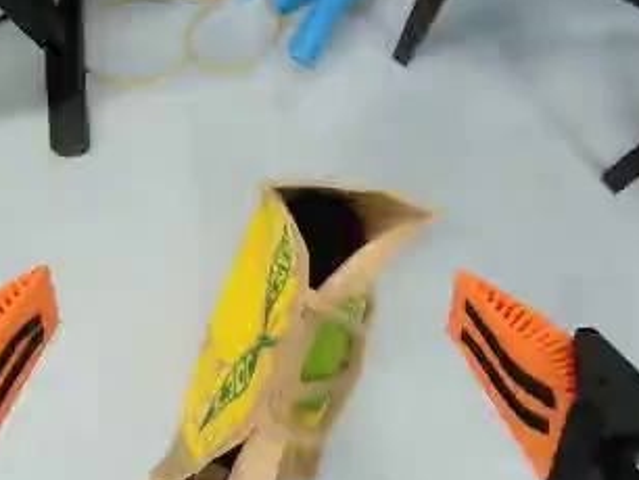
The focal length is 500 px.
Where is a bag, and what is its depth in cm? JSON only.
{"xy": [285, 343], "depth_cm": 57.7}
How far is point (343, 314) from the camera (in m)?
0.606
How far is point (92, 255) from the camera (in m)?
0.890
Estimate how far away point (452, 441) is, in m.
0.777
